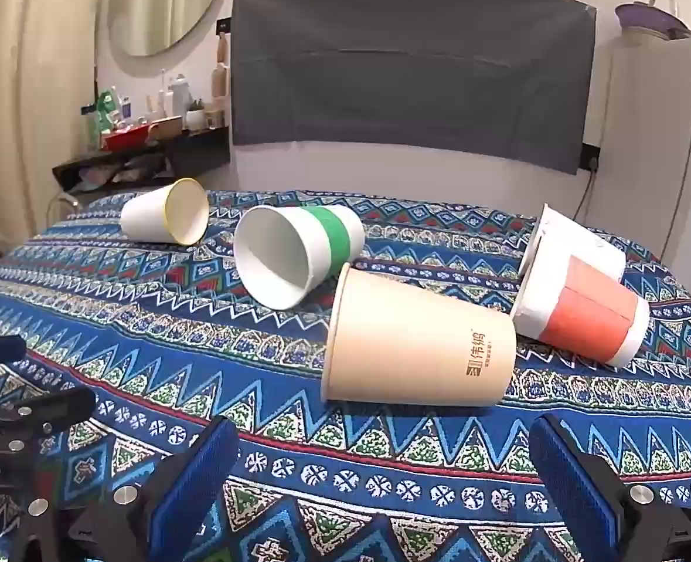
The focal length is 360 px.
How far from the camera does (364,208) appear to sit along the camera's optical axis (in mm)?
473

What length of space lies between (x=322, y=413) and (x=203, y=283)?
179 millimetres

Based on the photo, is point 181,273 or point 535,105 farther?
point 535,105

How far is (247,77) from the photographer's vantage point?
41.38 inches

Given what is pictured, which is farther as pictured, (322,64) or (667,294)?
(322,64)

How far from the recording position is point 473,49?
2.874 ft

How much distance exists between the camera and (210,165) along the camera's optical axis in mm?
1097

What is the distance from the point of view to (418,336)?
152mm

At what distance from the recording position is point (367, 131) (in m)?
1.06

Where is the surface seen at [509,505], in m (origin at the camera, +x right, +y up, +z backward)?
(0.071, -0.098, -0.124)

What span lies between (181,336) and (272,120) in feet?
3.45

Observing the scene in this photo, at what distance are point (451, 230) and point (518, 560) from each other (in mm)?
371

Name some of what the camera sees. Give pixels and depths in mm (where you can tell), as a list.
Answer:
- yellow-rimmed white cup (163,215): 329 mm
- red-banded cup (585,318): 186 mm
- green-banded cup (298,259)
- tan cup (421,353): 151 mm
- grey cloth (409,68): 942 mm

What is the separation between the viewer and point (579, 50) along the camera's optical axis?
2.546 ft

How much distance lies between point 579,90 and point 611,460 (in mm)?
1147

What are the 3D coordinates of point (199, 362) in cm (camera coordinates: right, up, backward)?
(-9.3, -4.9, -21.0)

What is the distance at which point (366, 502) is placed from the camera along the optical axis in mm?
132

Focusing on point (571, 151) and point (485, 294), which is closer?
point (485, 294)
